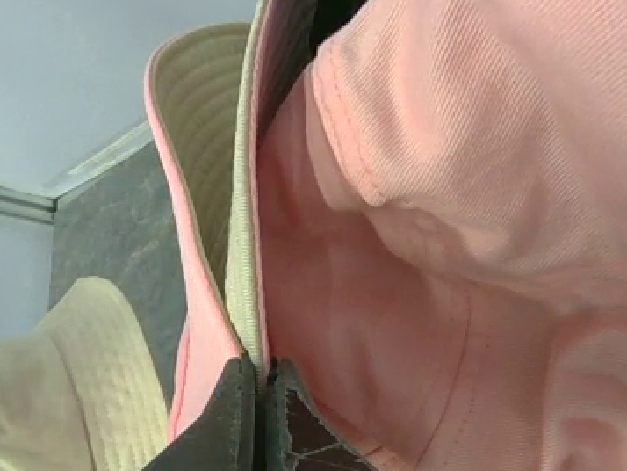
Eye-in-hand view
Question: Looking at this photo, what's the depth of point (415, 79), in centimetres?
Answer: 13.3 cm

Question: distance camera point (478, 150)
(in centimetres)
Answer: 12.9 cm

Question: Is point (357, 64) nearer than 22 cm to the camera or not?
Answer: yes

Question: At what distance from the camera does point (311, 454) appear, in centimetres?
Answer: 9.1 cm

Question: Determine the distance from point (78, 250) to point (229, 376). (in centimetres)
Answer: 73.4 cm

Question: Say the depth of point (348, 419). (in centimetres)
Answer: 17.0 cm

